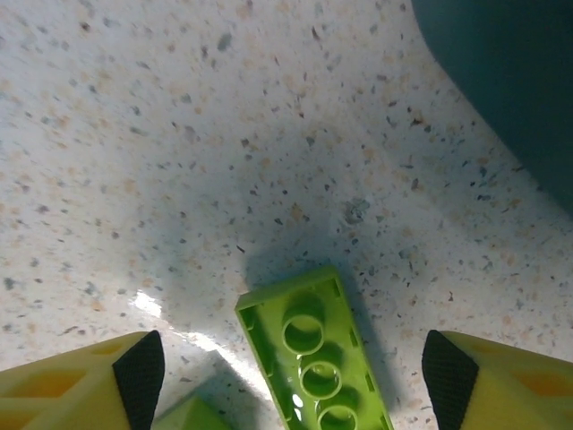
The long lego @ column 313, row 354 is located 18 mm from the end effector's fingertips.
